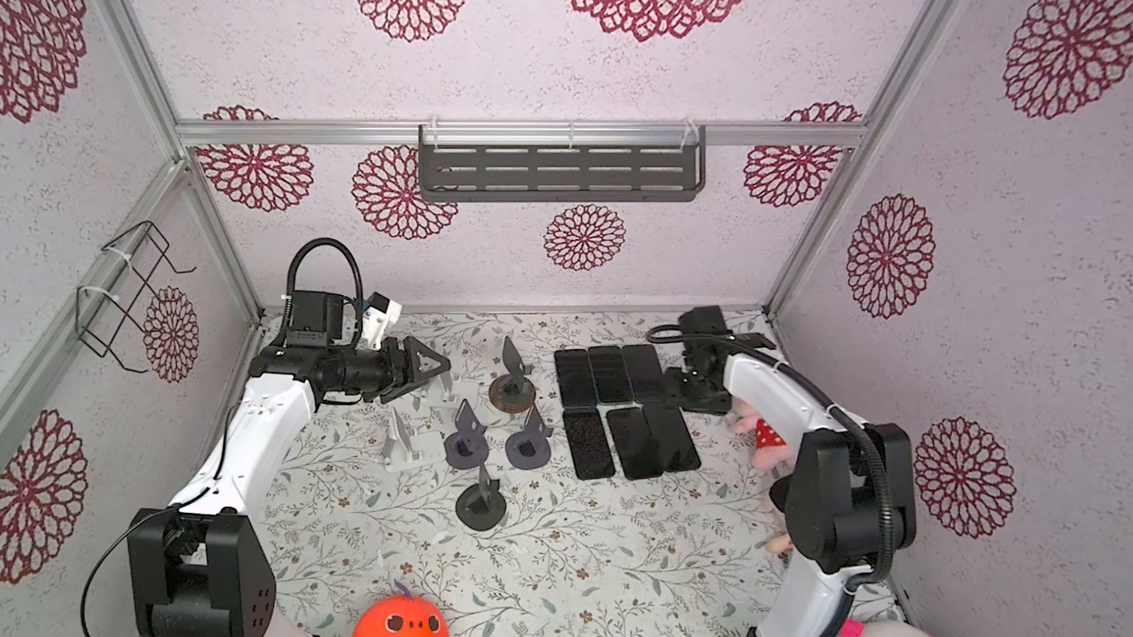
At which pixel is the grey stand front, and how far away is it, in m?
(473, 509), 0.923 m
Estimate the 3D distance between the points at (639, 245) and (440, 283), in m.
0.44
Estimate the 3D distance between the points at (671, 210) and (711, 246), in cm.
13.6
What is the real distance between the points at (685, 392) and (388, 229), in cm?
66.1
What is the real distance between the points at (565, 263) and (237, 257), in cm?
69.9
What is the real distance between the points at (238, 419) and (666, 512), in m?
0.70
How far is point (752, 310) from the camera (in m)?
1.25
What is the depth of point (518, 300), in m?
1.27
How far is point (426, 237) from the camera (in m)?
1.14
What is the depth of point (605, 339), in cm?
119.4
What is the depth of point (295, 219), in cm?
109.8
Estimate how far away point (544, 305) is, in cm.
127.5
